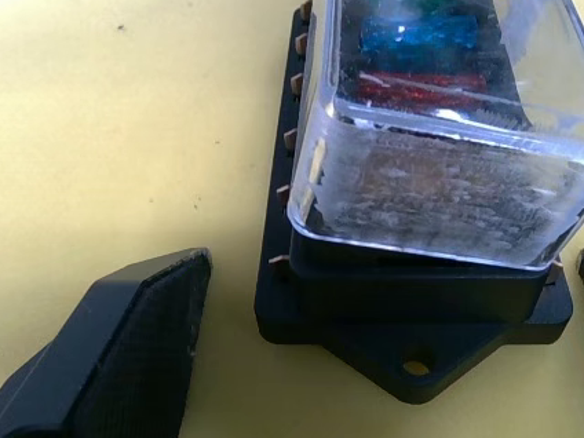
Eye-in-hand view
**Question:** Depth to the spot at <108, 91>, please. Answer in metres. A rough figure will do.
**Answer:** approx. 0.14 meters

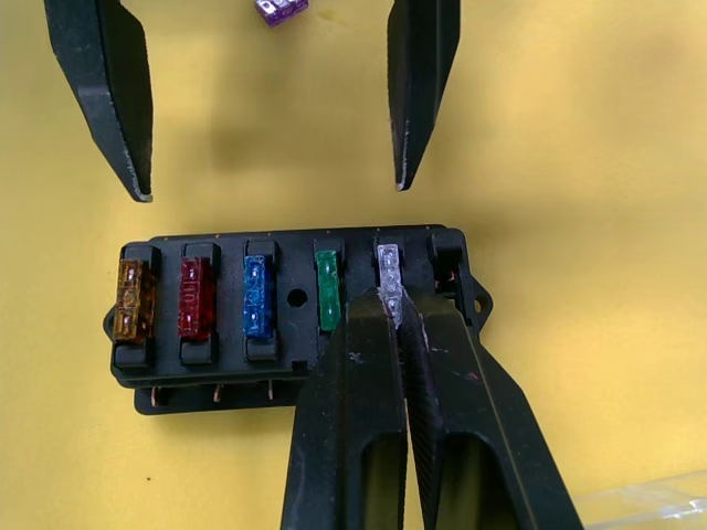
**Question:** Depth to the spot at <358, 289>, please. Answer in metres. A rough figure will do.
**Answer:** approx. 0.11 meters

